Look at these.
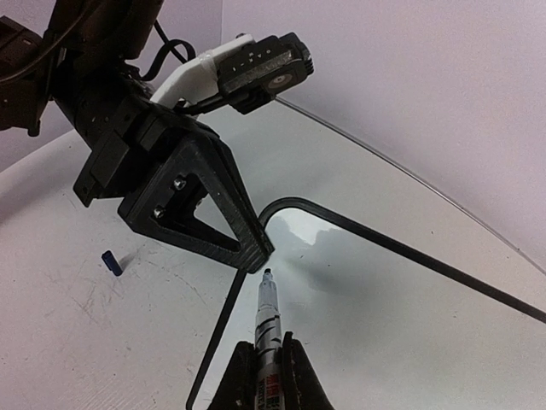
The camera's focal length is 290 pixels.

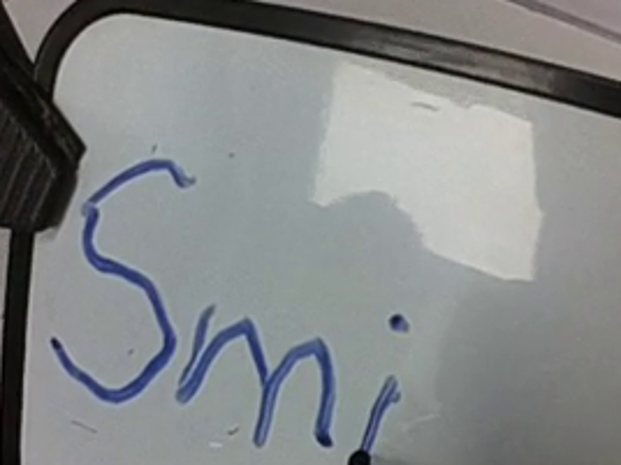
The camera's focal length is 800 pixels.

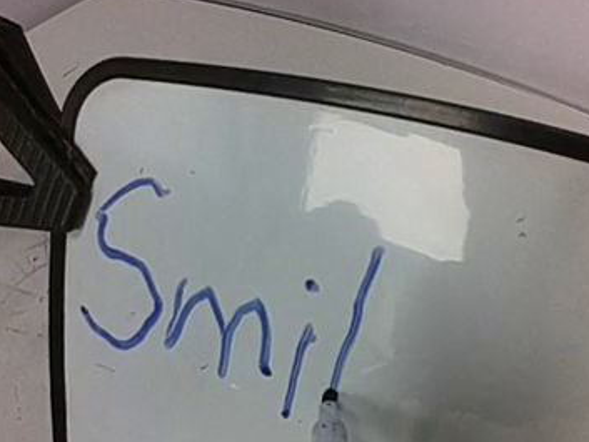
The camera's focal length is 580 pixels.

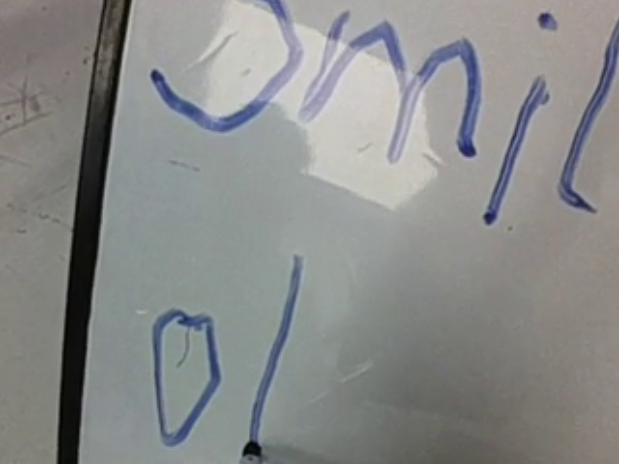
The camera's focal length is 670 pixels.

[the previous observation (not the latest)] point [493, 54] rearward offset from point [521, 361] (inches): 16
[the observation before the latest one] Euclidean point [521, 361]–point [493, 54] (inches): 19
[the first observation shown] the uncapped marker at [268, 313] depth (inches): 4
